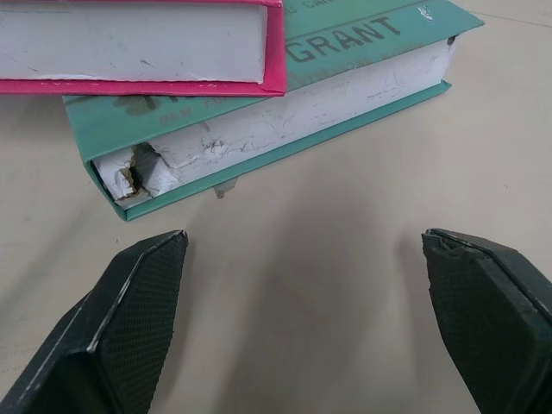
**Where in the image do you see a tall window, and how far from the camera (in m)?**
I can't answer that: there isn't a tall window in the photo.

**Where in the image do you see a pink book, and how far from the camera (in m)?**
[137, 43], 0.098 m

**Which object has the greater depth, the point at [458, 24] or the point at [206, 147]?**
I think the point at [458, 24].

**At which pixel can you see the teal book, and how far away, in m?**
[285, 113], 0.129 m

